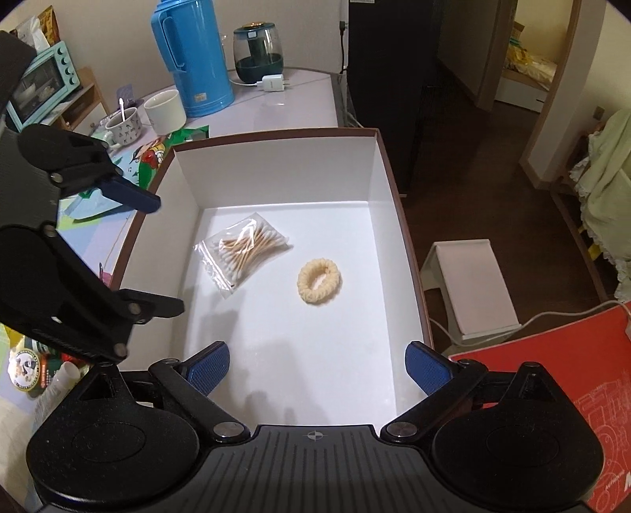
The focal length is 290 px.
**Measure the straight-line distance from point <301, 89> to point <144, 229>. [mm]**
I get 554 mm.

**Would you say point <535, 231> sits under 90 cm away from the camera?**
nope

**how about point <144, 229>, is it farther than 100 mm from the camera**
yep

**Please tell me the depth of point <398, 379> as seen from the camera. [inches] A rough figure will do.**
10 in or so.

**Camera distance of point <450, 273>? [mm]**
Its depth is about 810 mm.

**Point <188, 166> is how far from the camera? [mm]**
333 mm.

